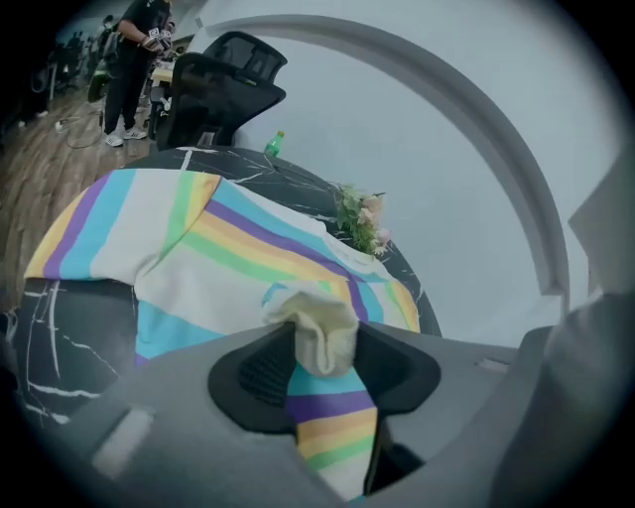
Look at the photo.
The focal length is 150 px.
Say the depth of point column 403, row 123. Say it as you would aloud.
five hundred sixty millimetres
What's the camera depth reading for point column 199, row 167? Say it as you would aloud.
one hundred seventy-four millimetres
How far is point column 340, row 162 from where the picture was taken? Say it as you would aloud.
seven hundred seventy-five millimetres
In three-dimensional space, how far apart are point column 238, row 214 and point column 300, row 228? Say it as you would aloud.
ninety-one millimetres
I want the one farther from the camera, point column 366, row 195 or point column 238, row 214.
point column 366, row 195
Give me the depth of point column 241, row 151. Say it as you would aloud.
two hundred seventy-four millimetres
From the camera, how far is point column 300, row 228? Say it as you would aloud.
two hundred twenty-five millimetres
